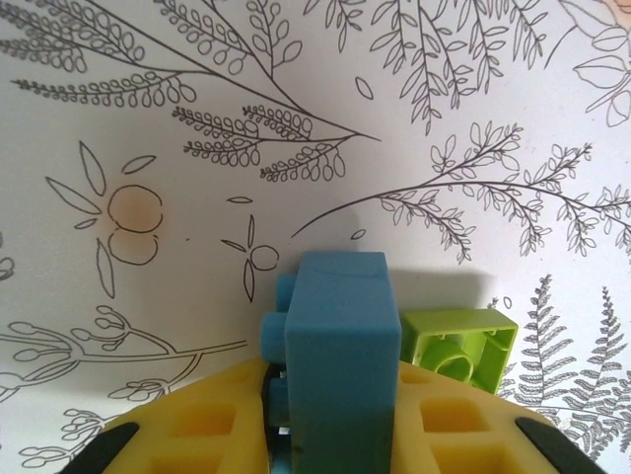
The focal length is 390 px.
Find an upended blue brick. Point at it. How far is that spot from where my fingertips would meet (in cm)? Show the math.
Where the fingertips would meet: pixel (326, 378), depth ≈ 9.4 cm
Upended blue brick: pixel (342, 326), depth ≈ 6.2 cm
Ahead = object depth - fingertip depth = 6.2 - 9.4 = -3.2 cm
Right of the fingertips ≈ 0.2 cm
Down from the fingertips ≈ -2.0 cm
Straight-line distance = √(ahead² + right² + down²) = √((-3.2)² + 0.2² + (-2.0)²) = 3.8 cm
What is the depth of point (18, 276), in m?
0.076
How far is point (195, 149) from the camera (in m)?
0.078
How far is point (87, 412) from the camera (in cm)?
9.0
